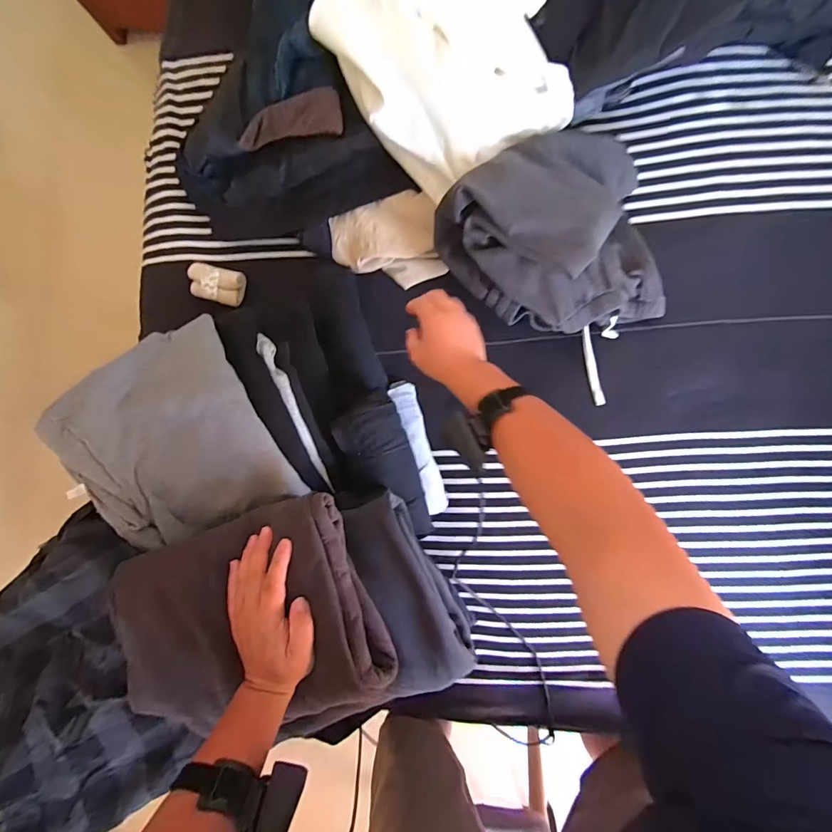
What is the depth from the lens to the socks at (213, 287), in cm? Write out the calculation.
Opposite edges: (186, 273), (246, 288)
True span across the line of sight ≈ 10.7 cm
Span in pixels = √((246 - 186)² + (288 - 273)²) = 62 px
Focal length ≈ 400 px
Distance = focal length · true span / span in pixels = 400 · 10.7 / 62 = 69.0 cm
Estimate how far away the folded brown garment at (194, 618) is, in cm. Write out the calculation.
Opposite edges: (128, 700), (374, 603)
True span across the line of sight ≈ 29.7 cm
Span in pixels = √((374 - 128)² + (700 - 603)²) = 264 px
Distance = focal length · true span / span in pixels = 400 · 29.7 / 264 = 45.0 cm
